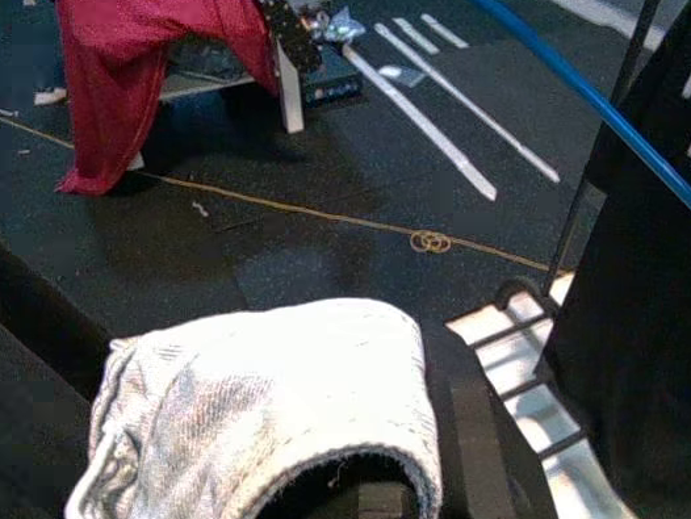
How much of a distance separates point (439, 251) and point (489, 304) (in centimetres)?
17.1

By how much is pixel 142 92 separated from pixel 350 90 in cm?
65.9

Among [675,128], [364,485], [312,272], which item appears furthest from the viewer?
[312,272]

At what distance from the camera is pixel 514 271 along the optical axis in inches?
45.43

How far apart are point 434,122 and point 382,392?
5.092 feet

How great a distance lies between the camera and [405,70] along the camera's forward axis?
1.748 m

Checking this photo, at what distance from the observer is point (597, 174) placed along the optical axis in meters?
0.694

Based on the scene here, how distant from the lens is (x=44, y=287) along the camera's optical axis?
13.90 inches

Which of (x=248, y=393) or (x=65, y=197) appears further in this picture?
(x=65, y=197)

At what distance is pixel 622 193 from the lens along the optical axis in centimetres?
66.0

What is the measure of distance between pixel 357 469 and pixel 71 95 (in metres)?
1.317

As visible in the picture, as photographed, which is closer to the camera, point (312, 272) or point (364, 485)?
point (364, 485)

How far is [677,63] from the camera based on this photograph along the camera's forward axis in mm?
577

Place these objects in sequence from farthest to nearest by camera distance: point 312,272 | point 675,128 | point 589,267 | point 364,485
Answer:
point 312,272, point 589,267, point 675,128, point 364,485

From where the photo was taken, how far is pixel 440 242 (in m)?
1.211

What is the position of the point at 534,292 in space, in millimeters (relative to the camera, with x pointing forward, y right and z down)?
(986, 356, 62)

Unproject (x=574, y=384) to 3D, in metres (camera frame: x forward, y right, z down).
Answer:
(0.807, 0.358, 0.195)

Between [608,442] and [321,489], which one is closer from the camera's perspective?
[321,489]

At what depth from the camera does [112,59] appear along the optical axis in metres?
1.079

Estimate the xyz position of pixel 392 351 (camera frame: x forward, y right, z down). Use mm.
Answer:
(74, 7, 13)

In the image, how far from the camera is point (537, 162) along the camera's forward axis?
1423 millimetres

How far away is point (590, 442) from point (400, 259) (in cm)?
54.0

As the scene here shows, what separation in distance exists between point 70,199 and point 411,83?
1031 mm
